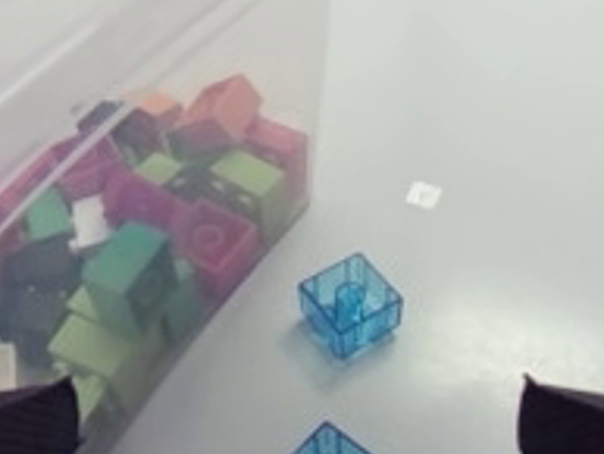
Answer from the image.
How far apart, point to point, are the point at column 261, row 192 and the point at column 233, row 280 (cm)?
4.4 cm

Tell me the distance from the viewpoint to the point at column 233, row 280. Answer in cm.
31.5 cm

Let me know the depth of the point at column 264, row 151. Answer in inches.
11.3 in

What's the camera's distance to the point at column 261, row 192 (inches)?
11.8 in

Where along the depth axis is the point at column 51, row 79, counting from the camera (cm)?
14.6 cm

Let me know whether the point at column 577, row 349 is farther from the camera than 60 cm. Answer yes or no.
No

